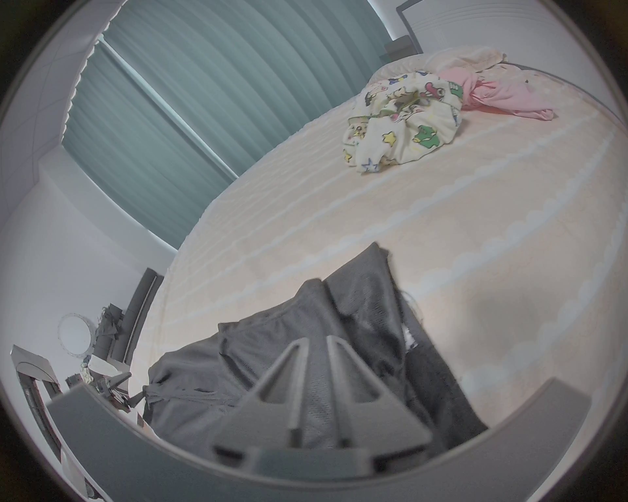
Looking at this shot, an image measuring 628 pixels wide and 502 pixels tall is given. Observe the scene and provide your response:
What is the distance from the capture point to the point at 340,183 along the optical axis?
10.24 inches

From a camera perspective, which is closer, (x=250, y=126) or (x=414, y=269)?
(x=414, y=269)

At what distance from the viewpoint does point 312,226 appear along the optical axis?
0.781 ft

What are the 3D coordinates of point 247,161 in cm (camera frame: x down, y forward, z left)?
(-81.4, 137.9, 60.0)

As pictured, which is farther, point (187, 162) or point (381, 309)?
point (187, 162)

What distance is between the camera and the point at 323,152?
404mm

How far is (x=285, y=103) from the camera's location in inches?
42.32

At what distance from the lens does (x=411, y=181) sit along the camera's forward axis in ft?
0.585

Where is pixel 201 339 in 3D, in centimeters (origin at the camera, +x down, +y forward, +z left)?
(15.3, 24.1, 19.5)

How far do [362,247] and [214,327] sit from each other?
0.258 meters

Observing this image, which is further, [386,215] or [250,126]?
[250,126]

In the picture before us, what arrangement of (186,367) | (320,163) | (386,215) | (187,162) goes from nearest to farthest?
(386,215) < (186,367) < (320,163) < (187,162)

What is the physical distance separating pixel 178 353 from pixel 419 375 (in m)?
0.374

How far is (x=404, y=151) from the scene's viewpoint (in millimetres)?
197

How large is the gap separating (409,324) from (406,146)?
22.7cm

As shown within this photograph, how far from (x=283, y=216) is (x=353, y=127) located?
19.8 centimetres

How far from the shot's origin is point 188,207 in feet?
5.278

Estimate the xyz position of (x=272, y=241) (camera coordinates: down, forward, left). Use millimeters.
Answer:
(-16, 279, 69)

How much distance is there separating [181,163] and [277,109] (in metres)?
1.037

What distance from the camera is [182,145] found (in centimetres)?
115.5

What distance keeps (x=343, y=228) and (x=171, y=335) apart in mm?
486

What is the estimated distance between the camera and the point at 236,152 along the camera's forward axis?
51.21 inches

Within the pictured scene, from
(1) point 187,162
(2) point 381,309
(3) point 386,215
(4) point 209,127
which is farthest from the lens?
(1) point 187,162
